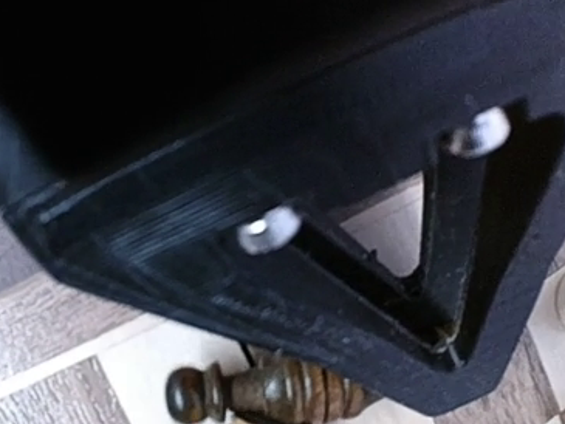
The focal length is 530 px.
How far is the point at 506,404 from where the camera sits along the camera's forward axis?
0.106m

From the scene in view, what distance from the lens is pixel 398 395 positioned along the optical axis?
0.079 metres

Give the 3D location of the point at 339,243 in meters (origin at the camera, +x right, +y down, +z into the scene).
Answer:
(0.009, 0.005, 0.085)

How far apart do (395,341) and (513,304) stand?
18mm

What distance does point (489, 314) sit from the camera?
0.231 ft

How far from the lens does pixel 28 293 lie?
0.100 metres

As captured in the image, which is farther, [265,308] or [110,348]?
[110,348]

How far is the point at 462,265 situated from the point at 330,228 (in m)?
0.022

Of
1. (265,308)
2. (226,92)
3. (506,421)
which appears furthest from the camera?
(506,421)

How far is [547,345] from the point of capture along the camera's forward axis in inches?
4.33

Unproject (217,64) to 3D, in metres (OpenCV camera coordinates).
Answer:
(-0.004, -0.010, 0.034)

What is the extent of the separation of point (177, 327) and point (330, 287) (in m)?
0.052

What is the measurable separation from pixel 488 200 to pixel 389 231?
45mm

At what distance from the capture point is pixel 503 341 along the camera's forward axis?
0.076 m

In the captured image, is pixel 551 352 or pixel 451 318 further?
pixel 551 352

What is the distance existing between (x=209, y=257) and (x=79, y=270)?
12 mm

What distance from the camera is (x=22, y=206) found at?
3.8 centimetres

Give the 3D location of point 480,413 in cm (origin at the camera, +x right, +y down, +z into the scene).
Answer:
(4.5, 4.4, 10.6)

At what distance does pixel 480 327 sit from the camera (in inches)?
2.88

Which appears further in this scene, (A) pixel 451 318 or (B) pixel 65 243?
(A) pixel 451 318

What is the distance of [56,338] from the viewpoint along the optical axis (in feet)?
0.325

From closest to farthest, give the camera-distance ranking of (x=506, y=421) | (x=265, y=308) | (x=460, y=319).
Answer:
(x=265, y=308)
(x=460, y=319)
(x=506, y=421)
